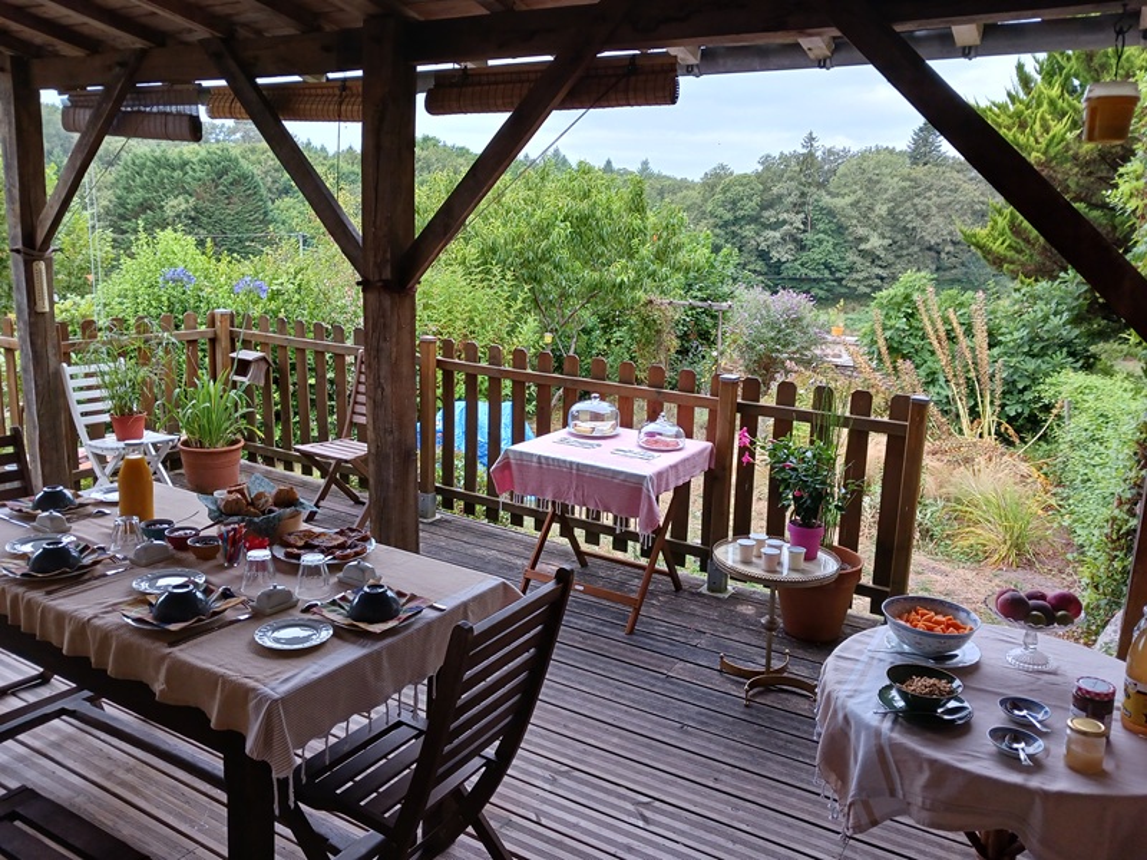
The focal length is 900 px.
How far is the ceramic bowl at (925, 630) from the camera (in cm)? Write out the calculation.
Opposite edges: (882, 604), (971, 638)
Actual size ≈ 22.3 cm
Apparent size = sqrt((971 - 882)^2 + (638 - 604)^2) = 95 px
Depth = focal length * actual size / apparent size = 900 * 22.3 / 95 = 211.3 cm
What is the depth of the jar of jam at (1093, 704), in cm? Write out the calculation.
Opposite edges: (1109, 681), (1109, 740)
Actual size ≈ 11.4 cm
Apparent size = 740 - 681 = 59 px
Depth = focal length * actual size / apparent size = 900 * 11.4 / 59 = 173.9 cm
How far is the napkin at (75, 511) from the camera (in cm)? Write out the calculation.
Opposite edges: (0, 506), (96, 504)
Actual size ≈ 30.3 cm
Apparent size = sqrt((96 - 0)^2 + (506 - 504)^2) = 96 px
Depth = focal length * actual size / apparent size = 900 * 30.3 / 96 = 284.1 cm
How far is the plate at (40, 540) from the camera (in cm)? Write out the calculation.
Opposite edges: (6, 552), (74, 535)
Actual size ≈ 20.0 cm
Apparent size = sqrt((74 - 6)^2 + (552 - 535)^2) = 70 px
Depth = focal length * actual size / apparent size = 900 * 20.0 / 70 = 257.1 cm
